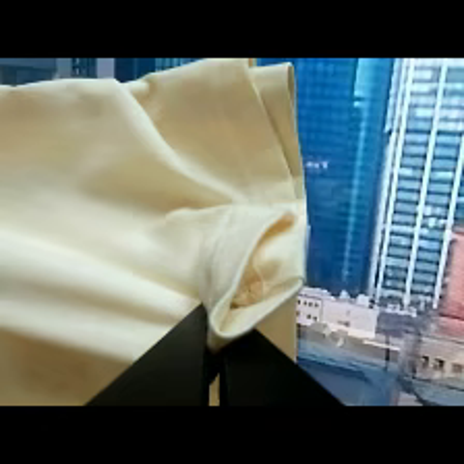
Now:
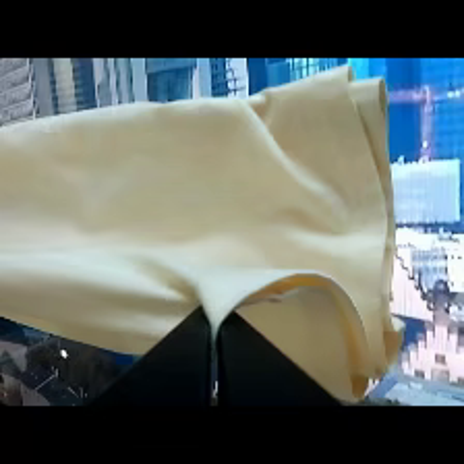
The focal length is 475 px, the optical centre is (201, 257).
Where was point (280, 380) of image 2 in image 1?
on the gripper
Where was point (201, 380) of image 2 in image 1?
on the gripper
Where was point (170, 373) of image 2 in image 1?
on the gripper
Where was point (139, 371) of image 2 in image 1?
on the gripper
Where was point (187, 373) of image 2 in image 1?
on the gripper
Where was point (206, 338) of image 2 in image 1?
on the gripper
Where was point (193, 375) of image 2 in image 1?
on the gripper
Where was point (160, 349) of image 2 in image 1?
on the gripper
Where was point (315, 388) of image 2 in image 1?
on the gripper
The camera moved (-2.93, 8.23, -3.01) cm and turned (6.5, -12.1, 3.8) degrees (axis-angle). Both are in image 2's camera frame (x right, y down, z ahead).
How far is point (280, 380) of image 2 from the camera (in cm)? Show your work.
Same point in image 1: it moves with the camera, so can't triangulate
Depth ≈ 10.1 cm
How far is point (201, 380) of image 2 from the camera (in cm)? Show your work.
Same point in image 1: it moves with the camera, so can't triangulate
Depth ≈ 13.1 cm
